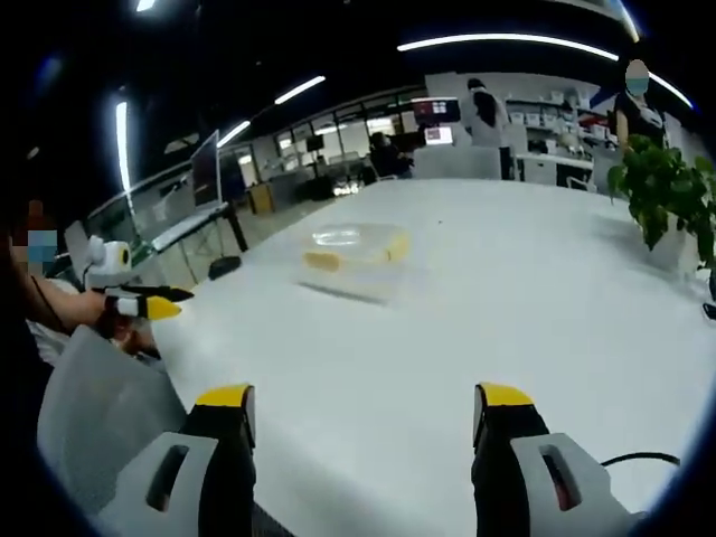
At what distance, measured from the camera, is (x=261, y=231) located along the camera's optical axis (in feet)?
12.25

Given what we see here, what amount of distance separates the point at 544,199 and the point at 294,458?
89.8 cm

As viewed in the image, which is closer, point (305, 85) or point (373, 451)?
point (373, 451)

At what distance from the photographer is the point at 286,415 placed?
201 millimetres

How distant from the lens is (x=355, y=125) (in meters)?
4.80

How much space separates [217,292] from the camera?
1.522 feet

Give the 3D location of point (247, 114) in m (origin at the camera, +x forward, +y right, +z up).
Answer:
(4.115, -2.649, 3.757)

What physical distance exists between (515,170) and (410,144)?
2.49m

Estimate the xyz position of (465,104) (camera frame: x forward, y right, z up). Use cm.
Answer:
(178.1, 106.5, 174.9)

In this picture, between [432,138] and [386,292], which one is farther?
[432,138]

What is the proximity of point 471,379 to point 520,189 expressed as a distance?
84.8 cm

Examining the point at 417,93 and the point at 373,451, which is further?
the point at 417,93

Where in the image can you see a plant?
(662,190)

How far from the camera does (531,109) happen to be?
9.494 feet

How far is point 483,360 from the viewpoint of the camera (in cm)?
21.0

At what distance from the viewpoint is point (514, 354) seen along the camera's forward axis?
0.669ft

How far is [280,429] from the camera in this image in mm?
187

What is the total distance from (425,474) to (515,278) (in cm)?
29.5
